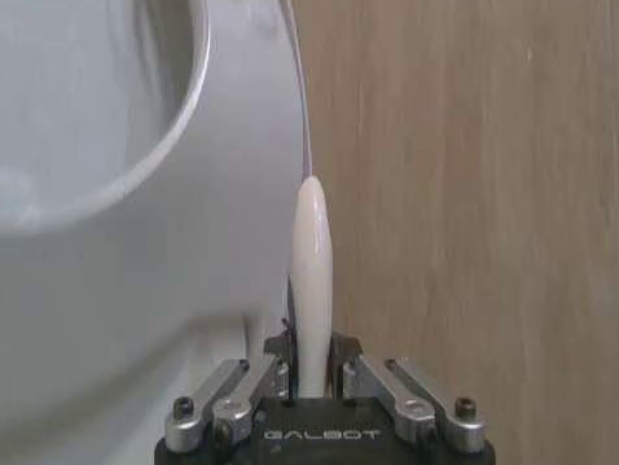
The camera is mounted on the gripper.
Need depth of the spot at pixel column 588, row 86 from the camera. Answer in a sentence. From where the picture was taken, the spot at pixel column 588, row 86 is about 40.5cm away.
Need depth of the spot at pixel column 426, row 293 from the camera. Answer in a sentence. From where the picture was taken, the spot at pixel column 426, row 293 is about 48.8cm away.
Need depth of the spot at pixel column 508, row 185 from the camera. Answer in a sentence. From where the picture was taken, the spot at pixel column 508, row 185 is about 44.2cm away.
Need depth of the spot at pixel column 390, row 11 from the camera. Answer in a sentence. From where the picture was taken, the spot at pixel column 390, row 11 is about 53.6cm away.
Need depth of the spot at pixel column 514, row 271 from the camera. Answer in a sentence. From where the picture was taken, the spot at pixel column 514, row 271 is about 43.5cm away.
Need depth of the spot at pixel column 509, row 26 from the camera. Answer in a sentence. From where the picture was taken, the spot at pixel column 509, row 26 is about 45.0cm away.
